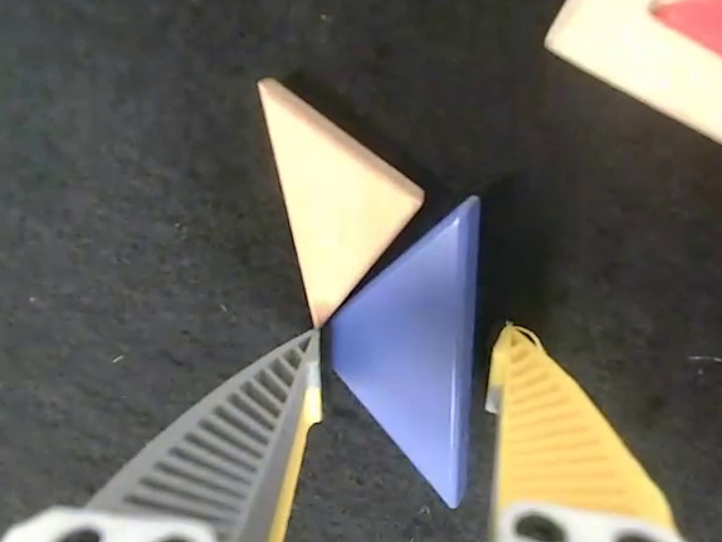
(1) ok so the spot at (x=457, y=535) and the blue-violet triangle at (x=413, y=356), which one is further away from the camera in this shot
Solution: The spot at (x=457, y=535).
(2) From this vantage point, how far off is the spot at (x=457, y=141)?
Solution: Approx. 0.104 m.
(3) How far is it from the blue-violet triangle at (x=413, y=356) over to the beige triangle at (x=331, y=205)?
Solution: Approx. 0.034 m.
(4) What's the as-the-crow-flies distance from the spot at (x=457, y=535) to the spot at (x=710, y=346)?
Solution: Approx. 0.075 m.
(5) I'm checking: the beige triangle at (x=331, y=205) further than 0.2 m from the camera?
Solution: No.
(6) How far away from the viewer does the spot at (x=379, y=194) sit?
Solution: Approx. 0.104 m.
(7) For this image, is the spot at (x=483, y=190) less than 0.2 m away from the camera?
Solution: Yes.
